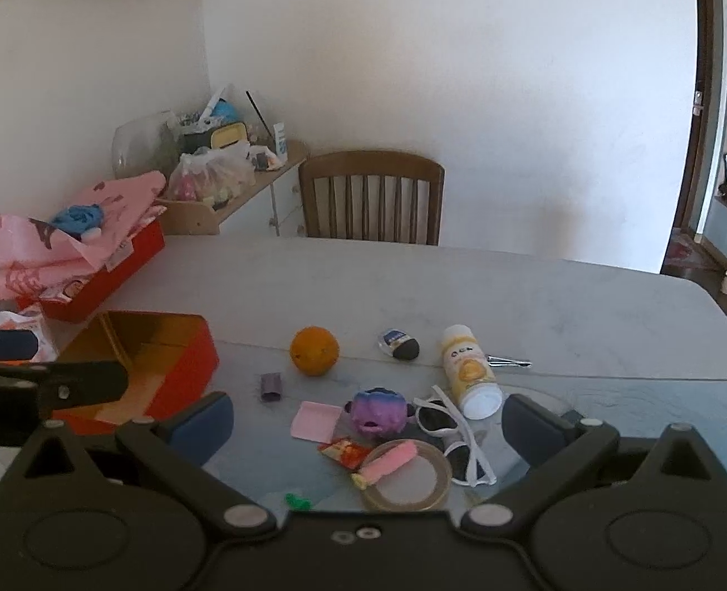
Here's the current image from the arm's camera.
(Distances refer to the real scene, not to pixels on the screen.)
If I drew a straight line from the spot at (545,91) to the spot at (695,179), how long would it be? Approx. 228.1 centimeters.
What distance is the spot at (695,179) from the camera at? Approx. 225.0 centimeters.
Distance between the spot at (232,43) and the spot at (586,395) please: Approx. 138.4 centimeters.
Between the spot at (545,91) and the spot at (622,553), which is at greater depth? The spot at (545,91).
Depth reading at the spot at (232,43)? Approx. 114.3 centimeters.
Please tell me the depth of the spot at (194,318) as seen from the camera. Approx. 46.4 centimeters.
